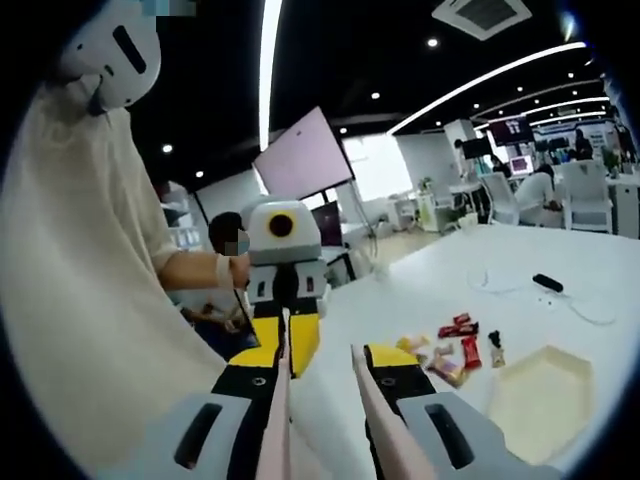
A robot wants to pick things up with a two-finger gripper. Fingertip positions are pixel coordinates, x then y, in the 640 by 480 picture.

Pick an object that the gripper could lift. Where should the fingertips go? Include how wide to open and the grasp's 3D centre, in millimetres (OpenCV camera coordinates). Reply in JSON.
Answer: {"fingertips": [[459, 354], [481, 349]], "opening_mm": 48, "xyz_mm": [287, 203, 303]}

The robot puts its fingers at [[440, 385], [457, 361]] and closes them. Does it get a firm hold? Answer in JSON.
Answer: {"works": true}

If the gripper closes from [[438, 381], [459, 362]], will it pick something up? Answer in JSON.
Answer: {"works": true}

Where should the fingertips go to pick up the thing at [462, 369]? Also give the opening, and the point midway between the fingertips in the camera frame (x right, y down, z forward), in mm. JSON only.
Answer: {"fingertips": [[442, 383], [450, 360]], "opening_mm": 59, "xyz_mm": [225, 225, 289]}

